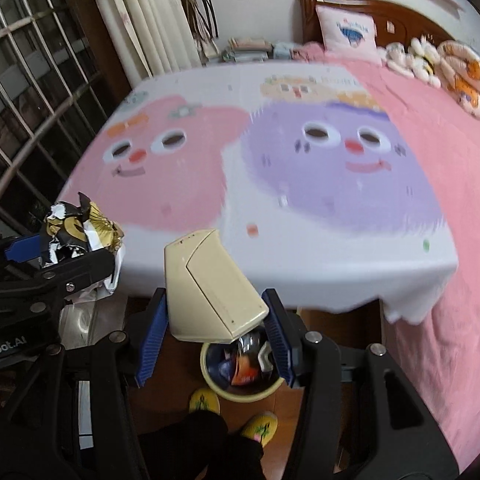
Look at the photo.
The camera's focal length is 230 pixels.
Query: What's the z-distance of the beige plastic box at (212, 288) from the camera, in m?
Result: About 0.107 meters.
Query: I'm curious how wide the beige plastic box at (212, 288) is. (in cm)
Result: About 4.2 centimeters.
